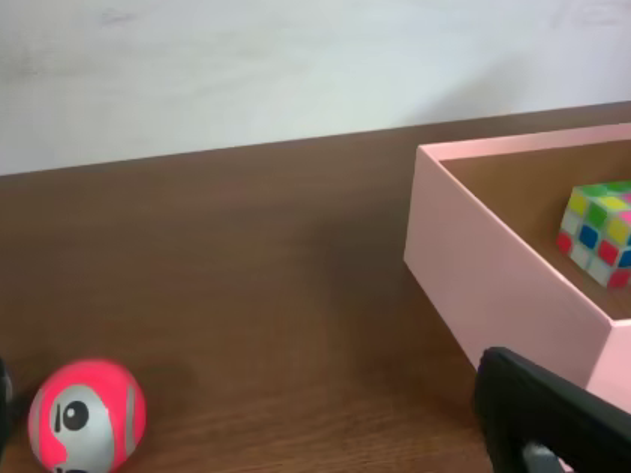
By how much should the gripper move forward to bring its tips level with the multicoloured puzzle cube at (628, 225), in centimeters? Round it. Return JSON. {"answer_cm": 21}
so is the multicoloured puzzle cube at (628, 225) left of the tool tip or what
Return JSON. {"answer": false}
